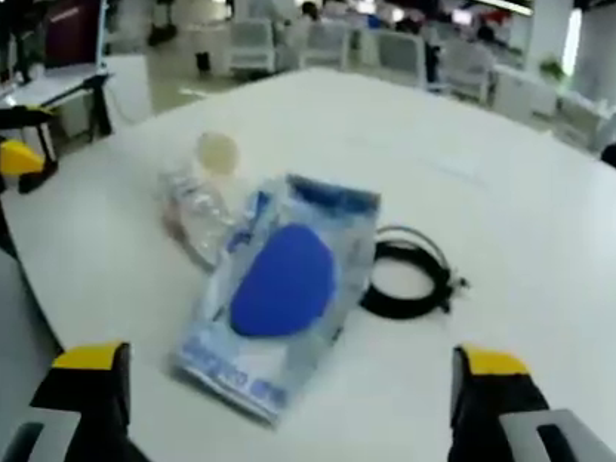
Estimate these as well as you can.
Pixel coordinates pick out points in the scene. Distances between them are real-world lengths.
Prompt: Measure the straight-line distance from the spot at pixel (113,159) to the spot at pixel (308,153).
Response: ~369 mm

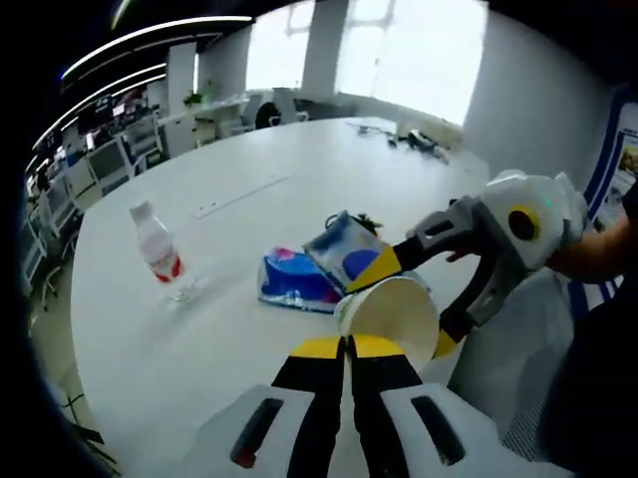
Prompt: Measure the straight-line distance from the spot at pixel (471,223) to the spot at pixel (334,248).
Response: ~197 mm

